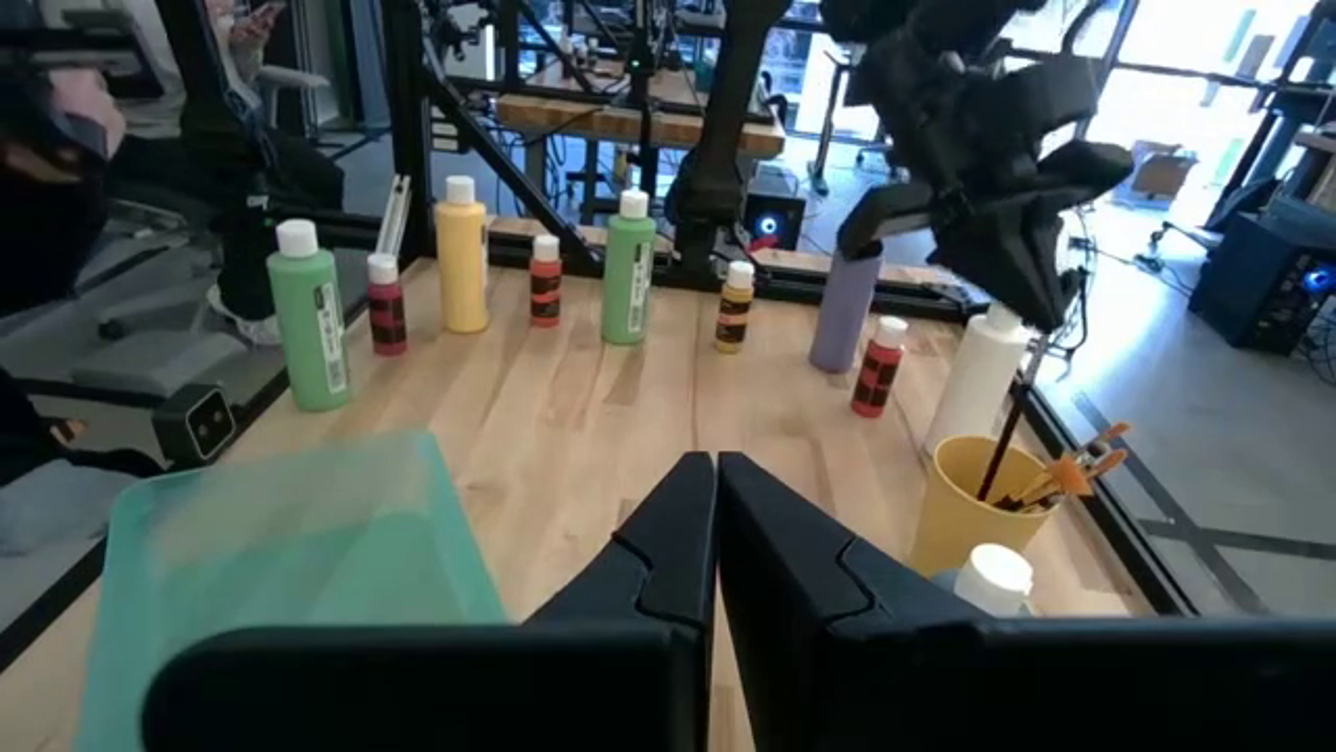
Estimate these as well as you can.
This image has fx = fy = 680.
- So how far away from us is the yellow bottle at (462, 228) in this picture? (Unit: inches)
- Approx. 26.4 inches.
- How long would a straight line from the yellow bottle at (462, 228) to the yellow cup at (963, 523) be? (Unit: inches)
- Approx. 20.3 inches.
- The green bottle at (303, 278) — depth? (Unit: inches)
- Approx. 21.1 inches.
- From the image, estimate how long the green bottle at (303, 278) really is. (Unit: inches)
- Approx. 6.4 inches.
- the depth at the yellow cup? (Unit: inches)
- Approx. 17.0 inches.
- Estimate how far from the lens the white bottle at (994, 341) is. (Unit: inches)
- Approx. 21.9 inches.
